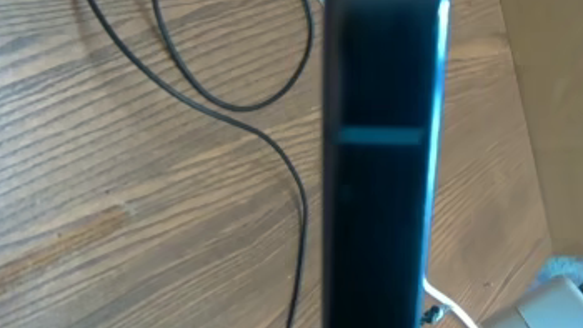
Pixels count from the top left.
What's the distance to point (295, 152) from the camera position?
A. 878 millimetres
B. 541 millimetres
B
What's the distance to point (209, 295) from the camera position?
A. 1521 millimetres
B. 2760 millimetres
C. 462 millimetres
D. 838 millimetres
C
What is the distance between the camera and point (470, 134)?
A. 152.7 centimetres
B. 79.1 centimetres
B
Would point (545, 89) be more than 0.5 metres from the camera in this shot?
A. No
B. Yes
B
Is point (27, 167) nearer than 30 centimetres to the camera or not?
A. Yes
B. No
B
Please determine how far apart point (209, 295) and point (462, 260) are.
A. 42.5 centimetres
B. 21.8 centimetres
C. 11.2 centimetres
A
